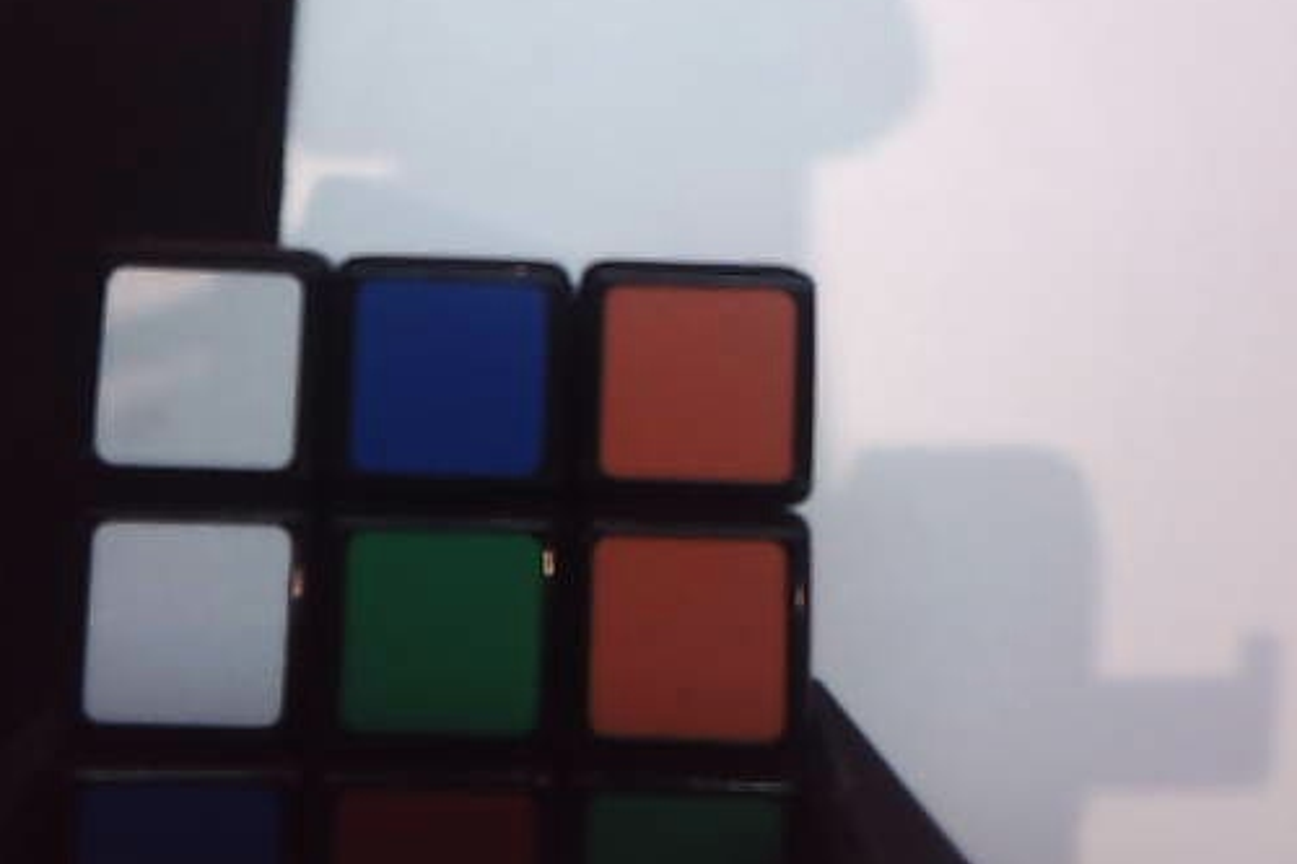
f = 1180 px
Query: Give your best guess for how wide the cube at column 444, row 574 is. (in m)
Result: 0.016
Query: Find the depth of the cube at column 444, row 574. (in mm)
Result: 95
